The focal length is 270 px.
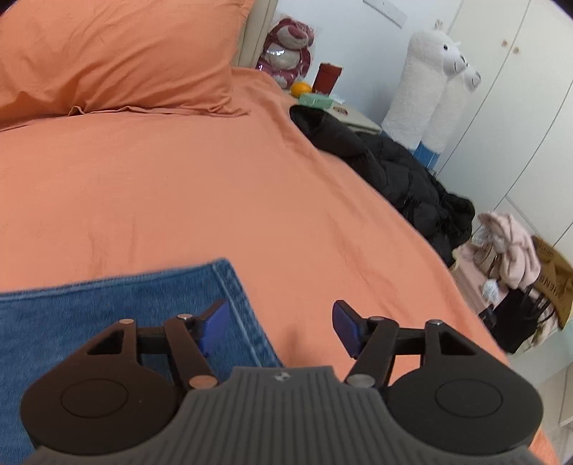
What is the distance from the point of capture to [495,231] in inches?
34.54

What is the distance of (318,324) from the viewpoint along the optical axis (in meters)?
0.23

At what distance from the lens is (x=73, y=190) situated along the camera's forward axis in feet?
0.74

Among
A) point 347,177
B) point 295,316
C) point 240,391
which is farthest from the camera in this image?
point 347,177

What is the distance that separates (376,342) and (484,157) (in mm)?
1638

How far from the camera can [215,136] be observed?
400mm

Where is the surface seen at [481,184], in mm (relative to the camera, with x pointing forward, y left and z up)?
(1224, -1147, 338)

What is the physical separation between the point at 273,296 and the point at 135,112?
413mm

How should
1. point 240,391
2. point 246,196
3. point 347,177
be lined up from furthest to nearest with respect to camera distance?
point 347,177 > point 246,196 > point 240,391

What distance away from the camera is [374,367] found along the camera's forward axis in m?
0.06

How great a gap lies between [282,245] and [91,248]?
191mm

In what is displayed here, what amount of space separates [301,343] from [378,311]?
0.10 m

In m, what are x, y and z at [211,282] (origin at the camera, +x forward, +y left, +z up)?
(0.210, 0.059, -0.033)

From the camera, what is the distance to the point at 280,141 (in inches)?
18.06

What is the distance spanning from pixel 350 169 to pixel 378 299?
10.91 inches

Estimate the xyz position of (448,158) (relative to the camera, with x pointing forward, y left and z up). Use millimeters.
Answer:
(1356, -1004, 510)

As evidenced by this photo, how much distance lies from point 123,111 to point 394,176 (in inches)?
24.94

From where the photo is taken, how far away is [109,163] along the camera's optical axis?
0.28 metres

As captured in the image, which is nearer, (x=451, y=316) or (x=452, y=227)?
(x=451, y=316)

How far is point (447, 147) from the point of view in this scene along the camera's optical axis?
134.1cm

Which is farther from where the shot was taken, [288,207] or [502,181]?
[502,181]

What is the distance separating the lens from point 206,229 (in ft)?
0.85

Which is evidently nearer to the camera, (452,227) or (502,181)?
(452,227)
